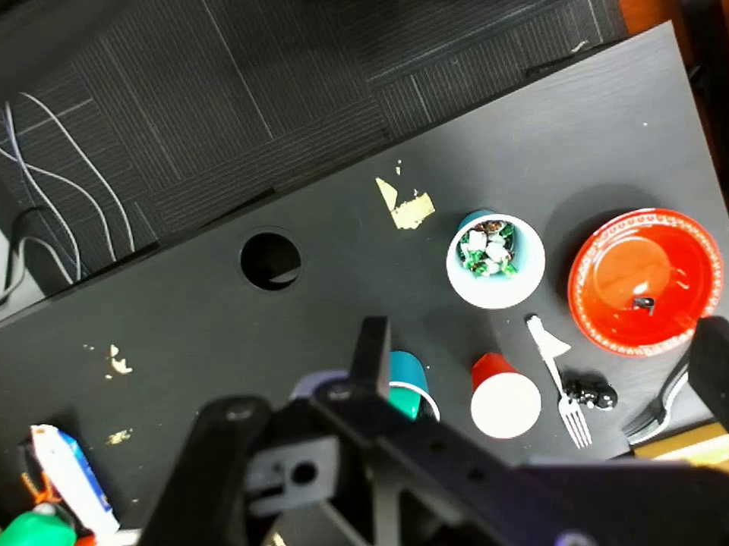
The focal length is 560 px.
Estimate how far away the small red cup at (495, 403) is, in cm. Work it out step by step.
True size ≈ 7.5 cm
Edges: (476, 426), (521, 374)
Size in the image = √((521 − 476)² + (426 − 374)²) = 69 px
Distance from the camera = focal length × true size / size in the image = 560 × 7.5 / 69 = 60.9 cm
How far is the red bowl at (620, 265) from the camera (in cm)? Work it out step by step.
True size ≈ 18.1 cm
Edges: (588, 339), (699, 225)
Size in the image = √((699 − 588)² + (339 − 225)²) = 159 px
Distance from the camera = focal length × true size / size in the image = 560 × 18.1 / 159 = 63.7 cm
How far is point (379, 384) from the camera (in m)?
0.127
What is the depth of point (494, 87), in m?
1.325
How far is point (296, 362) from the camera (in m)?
0.718
